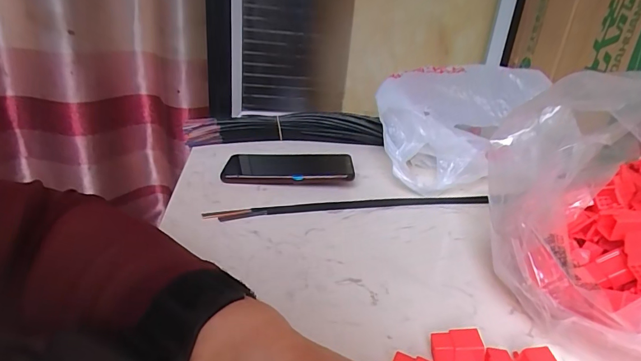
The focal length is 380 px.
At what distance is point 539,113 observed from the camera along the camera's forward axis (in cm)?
35.2

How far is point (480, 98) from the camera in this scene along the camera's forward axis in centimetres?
53.3

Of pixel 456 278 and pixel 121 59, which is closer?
pixel 456 278

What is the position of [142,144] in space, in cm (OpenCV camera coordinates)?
(-40.8, -8.3, 88.1)

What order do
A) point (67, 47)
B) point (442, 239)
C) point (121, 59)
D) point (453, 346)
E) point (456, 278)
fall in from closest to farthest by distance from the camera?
1. point (453, 346)
2. point (456, 278)
3. point (442, 239)
4. point (67, 47)
5. point (121, 59)

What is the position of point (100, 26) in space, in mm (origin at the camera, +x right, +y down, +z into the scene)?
(-412, -288, 718)

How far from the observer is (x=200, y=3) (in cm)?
54.3

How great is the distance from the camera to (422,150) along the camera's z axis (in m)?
0.51

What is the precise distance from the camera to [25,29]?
2.260 feet

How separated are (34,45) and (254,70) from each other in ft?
1.39

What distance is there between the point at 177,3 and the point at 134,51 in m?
0.19

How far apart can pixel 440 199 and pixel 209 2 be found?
391 millimetres

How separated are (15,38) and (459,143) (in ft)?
2.59

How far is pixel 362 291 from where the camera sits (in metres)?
0.30

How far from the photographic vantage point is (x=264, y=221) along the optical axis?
1.271 ft

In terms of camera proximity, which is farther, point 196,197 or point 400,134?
point 400,134

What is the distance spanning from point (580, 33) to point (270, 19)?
0.47 metres

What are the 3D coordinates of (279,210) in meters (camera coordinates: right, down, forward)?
(-0.043, 0.032, 0.406)

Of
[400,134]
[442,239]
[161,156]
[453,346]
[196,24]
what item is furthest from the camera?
[161,156]

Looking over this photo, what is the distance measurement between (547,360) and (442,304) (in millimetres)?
80

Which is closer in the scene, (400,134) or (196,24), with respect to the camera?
(400,134)

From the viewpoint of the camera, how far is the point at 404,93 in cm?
50.2

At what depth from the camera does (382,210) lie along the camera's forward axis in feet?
1.41
